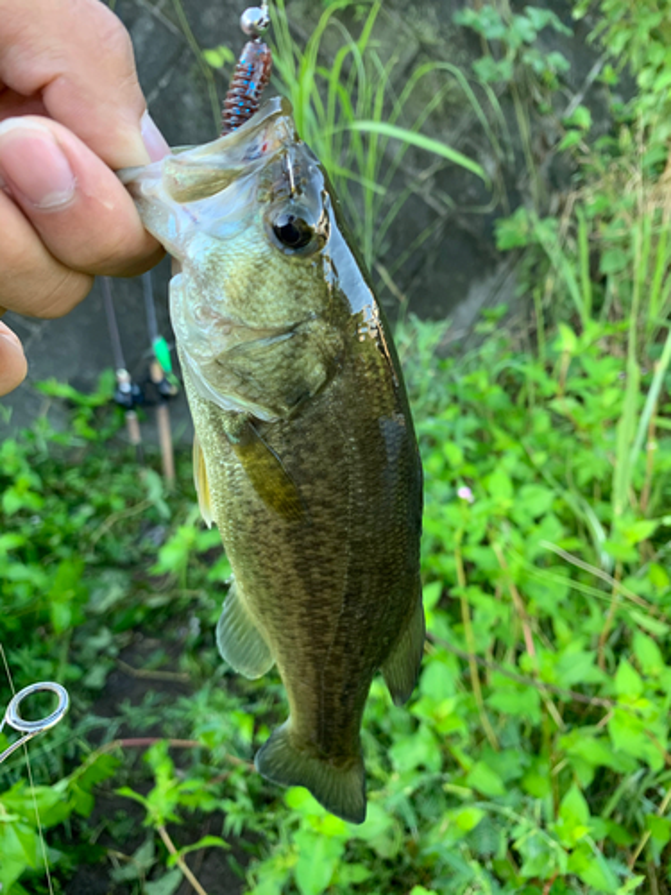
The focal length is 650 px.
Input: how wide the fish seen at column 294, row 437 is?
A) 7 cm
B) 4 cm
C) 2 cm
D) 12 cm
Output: A) 7 cm
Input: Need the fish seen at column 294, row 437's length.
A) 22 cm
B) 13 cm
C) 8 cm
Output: A) 22 cm
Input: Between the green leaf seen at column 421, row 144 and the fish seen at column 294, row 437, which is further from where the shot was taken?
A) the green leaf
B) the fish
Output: A) the green leaf
